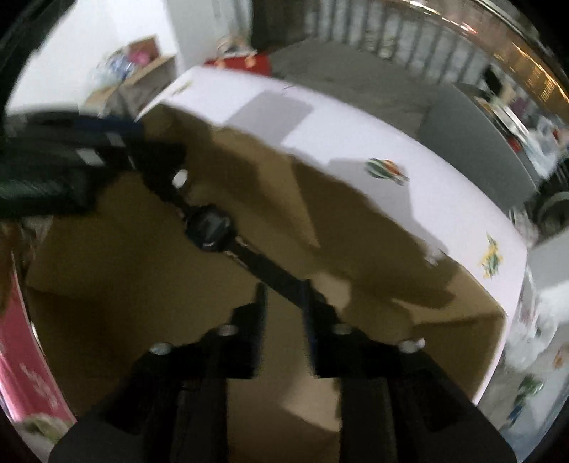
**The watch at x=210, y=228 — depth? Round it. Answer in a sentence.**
The depth of the watch at x=210, y=228 is 18 centimetres.

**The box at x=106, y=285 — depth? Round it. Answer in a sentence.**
The depth of the box at x=106, y=285 is 17 centimetres.

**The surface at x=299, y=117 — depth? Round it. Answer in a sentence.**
The depth of the surface at x=299, y=117 is 24 centimetres.

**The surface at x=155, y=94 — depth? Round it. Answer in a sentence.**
The depth of the surface at x=155, y=94 is 89 centimetres.

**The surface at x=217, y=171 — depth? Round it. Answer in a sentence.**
The depth of the surface at x=217, y=171 is 18 centimetres.

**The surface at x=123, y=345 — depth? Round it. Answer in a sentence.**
The depth of the surface at x=123, y=345 is 15 centimetres.

